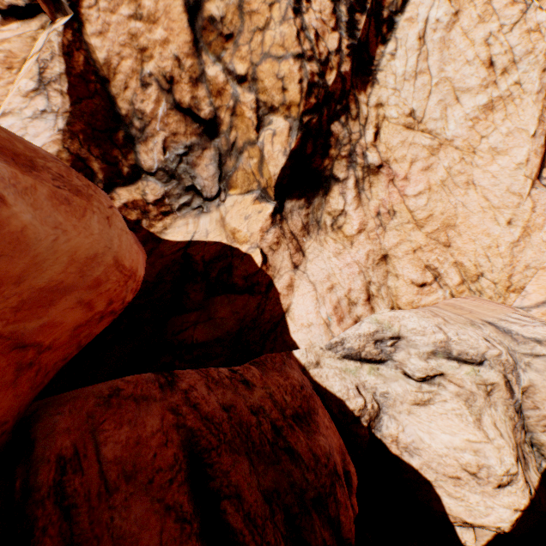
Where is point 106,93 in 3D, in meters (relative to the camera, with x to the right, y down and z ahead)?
(-7.91, -8.57, 13.12)

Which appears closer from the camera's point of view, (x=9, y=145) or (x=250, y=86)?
(x=9, y=145)

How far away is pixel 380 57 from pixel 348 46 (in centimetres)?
240

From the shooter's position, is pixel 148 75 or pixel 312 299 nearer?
pixel 312 299

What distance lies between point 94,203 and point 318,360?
7.71m

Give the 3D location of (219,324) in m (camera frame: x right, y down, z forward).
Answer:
(-1.98, 1.89, 10.17)

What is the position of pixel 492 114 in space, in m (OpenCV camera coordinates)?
(10.93, -7.89, 13.65)

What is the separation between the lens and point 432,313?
9692mm

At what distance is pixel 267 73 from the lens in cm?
1147

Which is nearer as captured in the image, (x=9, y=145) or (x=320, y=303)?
(x=9, y=145)

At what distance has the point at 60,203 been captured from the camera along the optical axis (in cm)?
409

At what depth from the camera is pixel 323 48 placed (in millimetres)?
11331

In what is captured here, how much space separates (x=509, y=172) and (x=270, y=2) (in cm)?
1304

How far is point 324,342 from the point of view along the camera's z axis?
10.5 m

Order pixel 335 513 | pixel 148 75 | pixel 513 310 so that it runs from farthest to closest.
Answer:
pixel 148 75
pixel 513 310
pixel 335 513

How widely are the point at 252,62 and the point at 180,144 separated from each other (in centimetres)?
503

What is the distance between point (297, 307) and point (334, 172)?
702 cm

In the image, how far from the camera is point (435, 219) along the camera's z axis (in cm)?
1310

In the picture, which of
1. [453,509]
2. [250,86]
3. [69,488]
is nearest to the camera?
[69,488]

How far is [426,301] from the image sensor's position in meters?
12.7

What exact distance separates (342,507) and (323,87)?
13947 millimetres

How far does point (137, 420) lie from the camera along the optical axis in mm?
5305

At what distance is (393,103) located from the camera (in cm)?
1336
